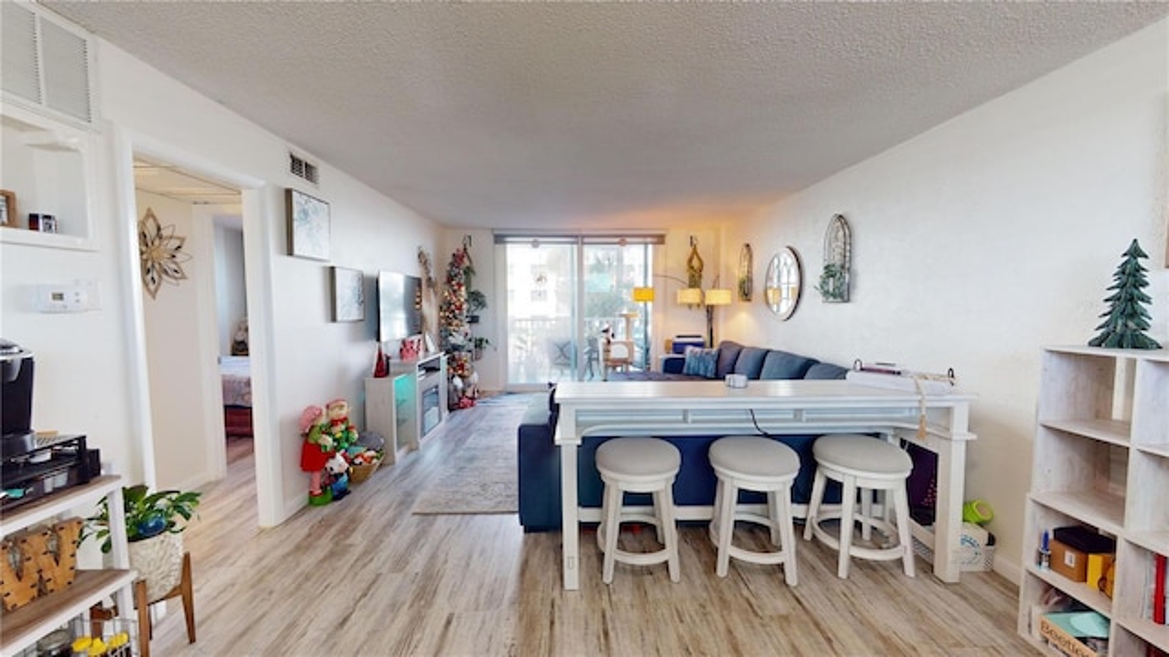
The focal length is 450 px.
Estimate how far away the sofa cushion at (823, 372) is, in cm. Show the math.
Edges: (806, 371), (847, 371)
Real span ~ 31.0 cm
Span in pixels = 847 - 806 = 41 px
Distance = focal length * real span / span in pixels = 450 * 31.0 / 41 = 340.2 cm
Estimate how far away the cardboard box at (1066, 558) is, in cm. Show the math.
Edges: (1051, 539), (1084, 581)
Real span ~ 20.4 cm
Span in pixels = sqrt((1084 - 1051)**2 + (581 - 539)**2) = 53 px
Distance = focal length * real span / span in pixels = 450 * 20.4 / 53 = 173.2 cm
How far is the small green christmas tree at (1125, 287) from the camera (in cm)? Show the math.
Edges: (1134, 238), (1134, 349)
Real span ~ 39.8 cm
Span in pixels = 349 - 238 = 111 px
Distance = focal length * real span / span in pixels = 450 * 39.8 / 111 = 161.4 cm
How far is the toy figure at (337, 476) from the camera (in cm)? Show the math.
Edges: (337, 452), (337, 500)
Real span ~ 33.1 cm
Span in pixels = 500 - 452 = 48 px
Distance = focal length * real span / span in pixels = 450 * 33.1 / 48 = 310.3 cm
